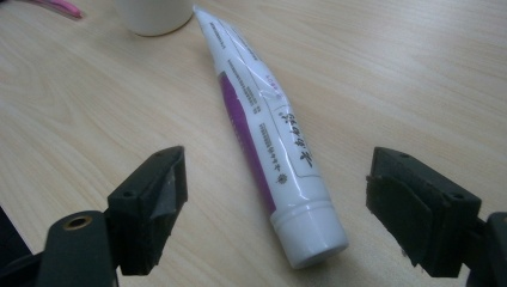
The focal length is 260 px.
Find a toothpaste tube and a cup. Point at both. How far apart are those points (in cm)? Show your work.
Toothpaste tube: pixel (305, 223), depth ≈ 11.1 cm
Cup: pixel (152, 17), depth ≈ 22.4 cm
Difference across the image ≈ 18.0 cm
Depth difference = 22.4 - 11.1 = 11.3 cm
Distance = √(difference across the image² + depth difference²) = √(18.0² + 11.3²) = 21.3 cm
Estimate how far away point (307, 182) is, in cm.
11.8
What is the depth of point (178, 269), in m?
0.130
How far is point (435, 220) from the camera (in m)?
0.065
